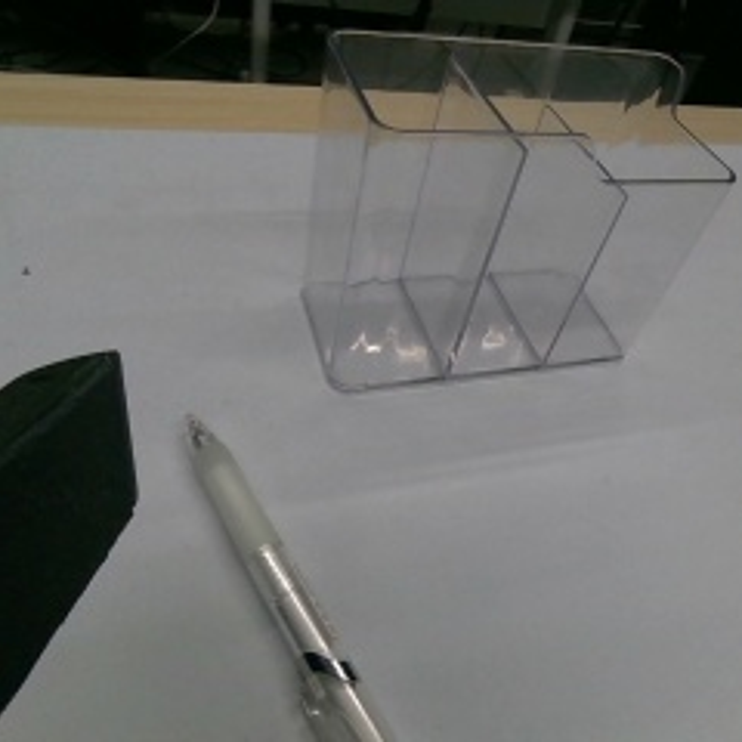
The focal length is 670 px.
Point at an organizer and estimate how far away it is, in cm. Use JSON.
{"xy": [520, 190], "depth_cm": 19.6}
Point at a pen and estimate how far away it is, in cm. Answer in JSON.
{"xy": [338, 712], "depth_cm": 16.7}
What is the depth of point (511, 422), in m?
0.247
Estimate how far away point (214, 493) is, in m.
0.201
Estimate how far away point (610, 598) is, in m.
0.206
